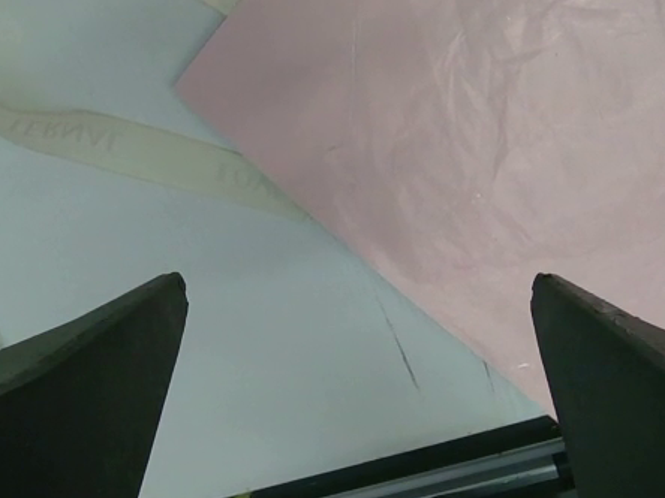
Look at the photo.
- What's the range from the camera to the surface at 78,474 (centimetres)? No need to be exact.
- That's 10cm.
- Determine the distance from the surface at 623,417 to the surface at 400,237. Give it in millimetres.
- That's roughly 192mm.
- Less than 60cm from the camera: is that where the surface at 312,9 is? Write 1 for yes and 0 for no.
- 1
